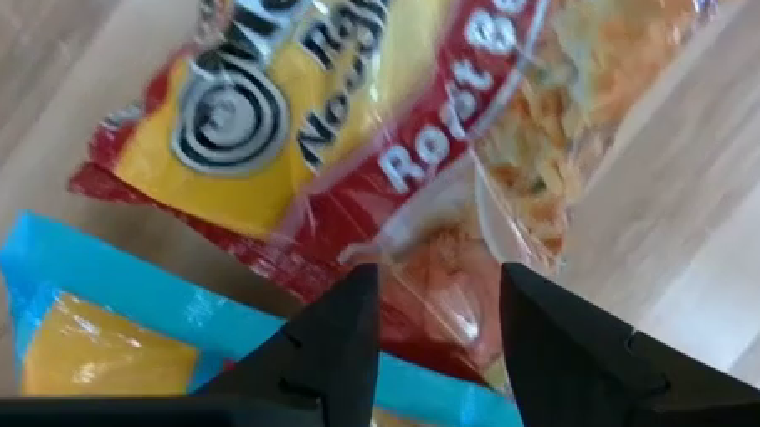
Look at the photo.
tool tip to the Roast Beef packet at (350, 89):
4cm
